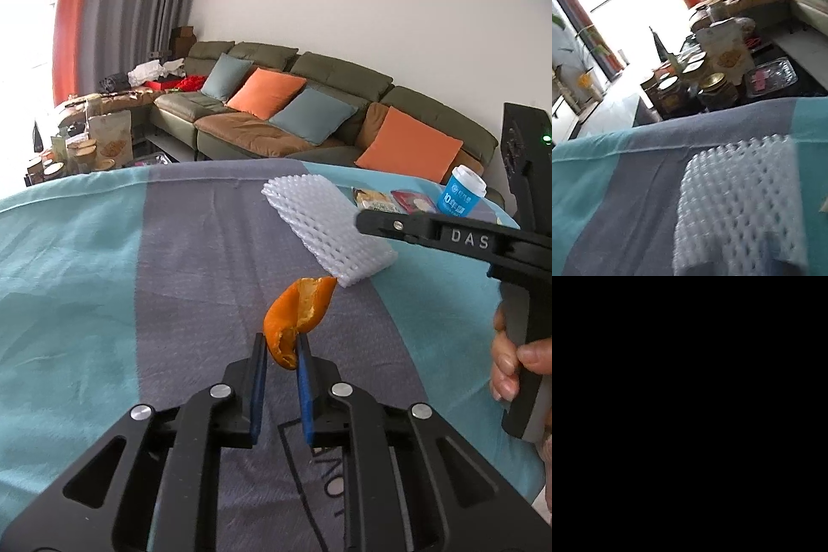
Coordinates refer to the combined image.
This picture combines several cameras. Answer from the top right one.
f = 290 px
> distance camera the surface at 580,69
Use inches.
122.2in
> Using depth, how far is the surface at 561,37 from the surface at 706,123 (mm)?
3268mm
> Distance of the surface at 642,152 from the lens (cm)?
26.8cm
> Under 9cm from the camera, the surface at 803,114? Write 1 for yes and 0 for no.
0
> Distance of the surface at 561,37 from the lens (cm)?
289.5cm
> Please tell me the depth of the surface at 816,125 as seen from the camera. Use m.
0.178m
